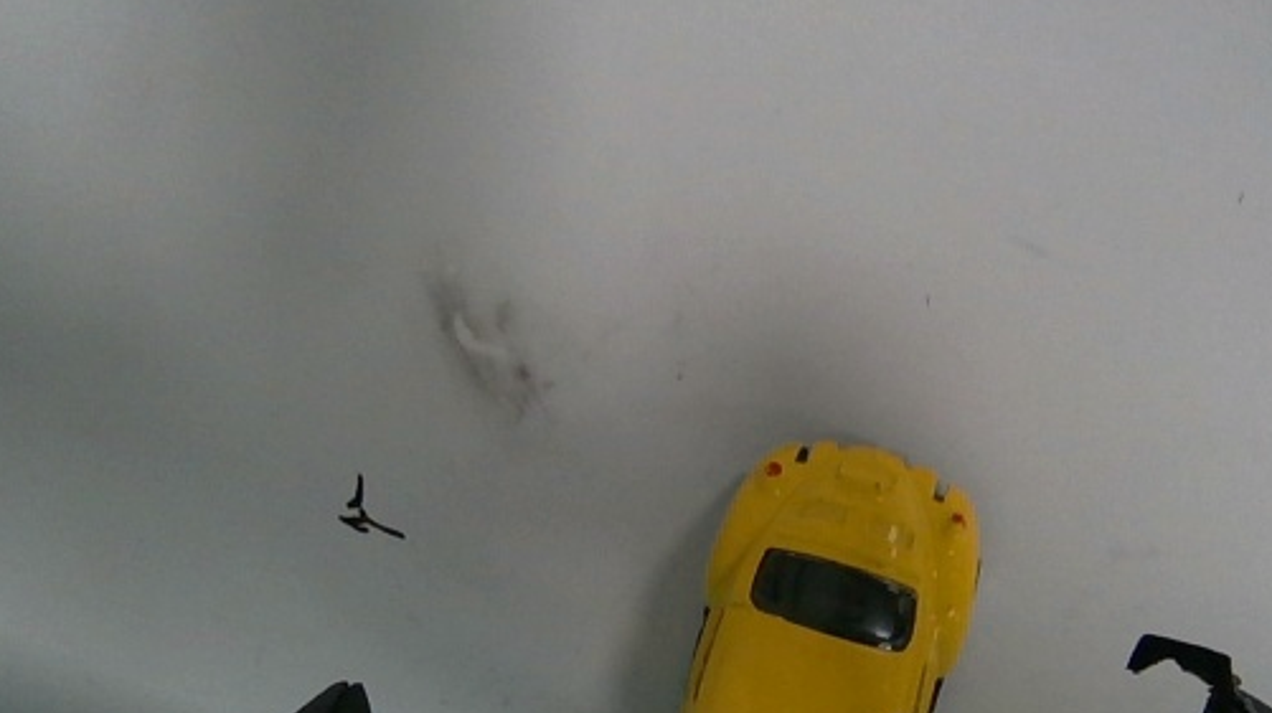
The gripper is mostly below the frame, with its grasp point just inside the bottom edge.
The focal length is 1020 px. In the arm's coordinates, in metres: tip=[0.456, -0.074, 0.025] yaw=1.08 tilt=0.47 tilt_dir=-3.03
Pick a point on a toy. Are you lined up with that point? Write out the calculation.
Toy: at (844, 556)
Where the gripper would land: (836, 554)
Error right in the image ≈ 0.001 m
Error up in the image ≈ 0.000 m
Image right, in the arm's axes = (cos(yaw), sin(yaw)) = (cos(1.08), sin(1.08)) = (0.471, 0.882)
Image up, in the arm's axes = (-sin(yaw), cos(yaw)) = (-0.882, 0.471)
Move = error right × image right + error up × image up = 0.001 × (0.471, 0.882) + 0.000 × (-0.882, 0.471) = (0.000, 0.001) m
Target = tip + move = (0.456, -0.074) + (0.000, 0.001) = (0.456, -0.073) m
Length of the move = √(0.000² + 0.001²) = 0.001 m
Lined up (within 0.02 m)? 0.001 < 0.02, so yes
